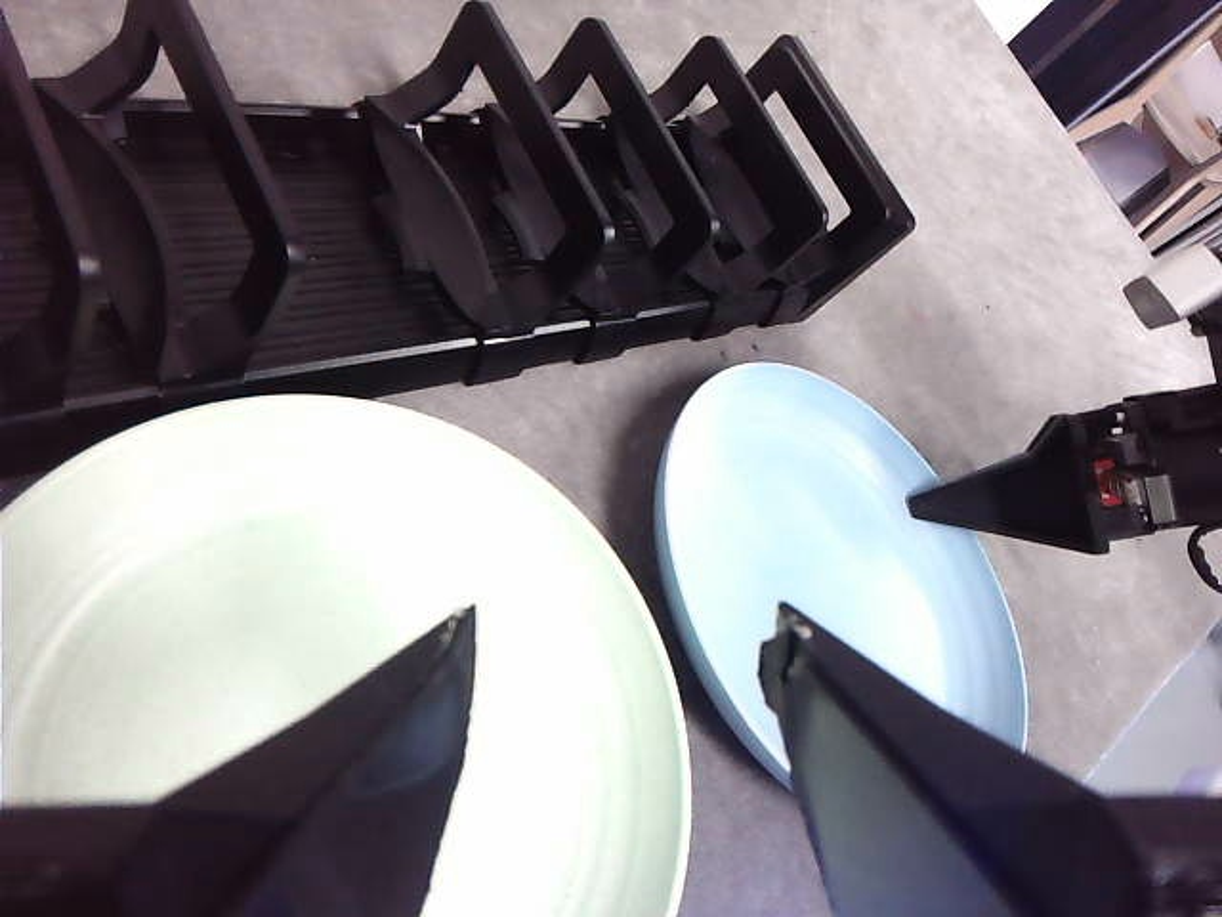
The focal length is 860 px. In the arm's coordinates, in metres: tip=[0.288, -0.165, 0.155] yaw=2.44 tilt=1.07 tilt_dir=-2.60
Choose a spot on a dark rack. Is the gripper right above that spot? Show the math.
Dark rack: at (205, 247)
Where the gripper would land: (355, 833)
Gap right in the picture: about -0.085 m
Gap up in the picture: about 0.166 m
Picture right, in the arm's axes = (cos(yaw), sin(yaw)) = (cos(2.44), sin(2.44)) = (-0.764, 0.645)
Picture up, in the arm's axes = (-sin(yaw), cos(yaw)) = (-0.645, -0.764)
Move = gap right * picture right + gap up * picture up = -0.085 * (-0.764, 0.645) + 0.166 * (-0.645, -0.764) = (-0.042, -0.182) m
New position = tip + move = (0.288, -0.165) + (-0.042, -0.182) = (0.246, -0.347) m
Length of the move = sqrt((-0.042)^2 + (-0.182)^2) = 0.187 m
Lined up (within 0.02 m)? 0.187 >= 0.02, so no
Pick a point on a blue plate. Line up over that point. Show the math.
Blue plate: at (787, 478)
Where the gripper would land: (355, 833)
Gap right in the picture: about 0.167 m
Gap up in the picture: about 0.170 m
Picture right, in the arm's axes = (cos(yaw), sin(yaw)) = (cos(2.44), sin(2.44)) = (-0.764, 0.645)
Picture up, in the arm's axes = (-sin(yaw), cos(yaw)) = (-0.645, -0.764)
Move = gap right * picture right + gap up * picture up = 0.167 * (-0.764, 0.645) + 0.170 * (-0.645, -0.764) = (-0.237, -0.022) m
New position = tip + move = (0.288, -0.165) + (-0.237, -0.022) = (0.051, -0.187) m
Length of the move = sqrt((-0.237)^2 + (-0.022)^2) = 0.238 m
Lined up to begin with (within 0.02 m)? 0.238 >= 0.02, so no
